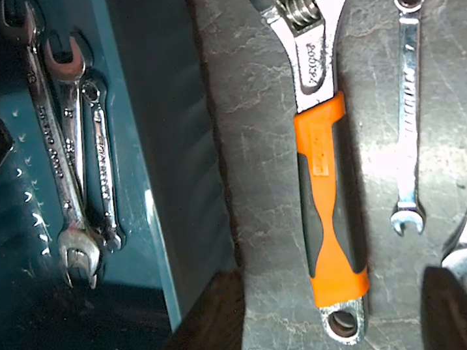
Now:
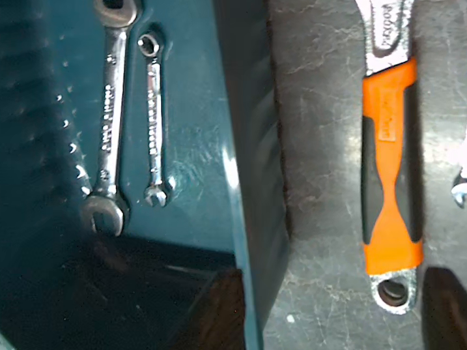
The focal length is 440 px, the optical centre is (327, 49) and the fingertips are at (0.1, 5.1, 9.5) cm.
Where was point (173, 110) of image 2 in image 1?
[121, 154]
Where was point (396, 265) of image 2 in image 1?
[343, 296]
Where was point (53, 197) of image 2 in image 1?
[11, 247]
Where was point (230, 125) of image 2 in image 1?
[147, 173]
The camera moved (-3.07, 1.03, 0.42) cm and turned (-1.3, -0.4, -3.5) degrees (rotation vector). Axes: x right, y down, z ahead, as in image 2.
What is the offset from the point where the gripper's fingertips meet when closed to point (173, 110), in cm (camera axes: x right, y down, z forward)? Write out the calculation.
Same point in image 1: (121, 154)
Lens distortion: small
Corrected for the turn = (121, 154) rotated by (1.3, 0.4, 3.5) degrees = (120, 131)
Disparity in x = 120 − 173 = -53 px
Pixels from centre = 120 − 327 = -207 px
Depth = (focal length × move right − pixels from centre × move ahead) / disparity = (440 × (-3.07) − (-207) × 0.42) / (-53) = (-1350.8 − (-86.94)) / (-53) = -1263.86 / (-53) = 23.8 cm
Right of the camera ≈ -8.3 cm
Down from the camera ≈ 3.1 cm
Offset = (right, down, depth) − fingertips = (-8.3, 3.1, 23.8) − (0.1, 5.1, 9.5) = (-8.4, -2.0, 14.3) cm
If I closed now, would that point be between the fingertips? no
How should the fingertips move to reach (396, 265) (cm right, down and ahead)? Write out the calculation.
Same point in image 1: (343, 296)
Lens distortion: small
Corrected for the turn = (343, 296) rotated by (1.3, 0.4, 3.5) degrees = (331, 284)
Disparity in x = 331 − 396 = -65 px
Pixels from centre = 331 − 327 = 4 px
Depth = (focal length × move right − pixels from centre × move ahead) / disparity = (440 × (-3.07) − 4 × 0.42) / (-65) = (-1350.8 − 1.68) / (-65) = -1352.48 / (-65) = 20.8 cm
Right of the camera ≈ 3.3 cm
Down from the camera ≈ 9.5 cm
Offset = (right, down, depth) − fingertips = (3.3, 9.5, 20.8) − (0.1, 5.1, 9.5) = (3.2, 4.4, 11.3) cm
If I closed now, would that point be between the fingertips? no
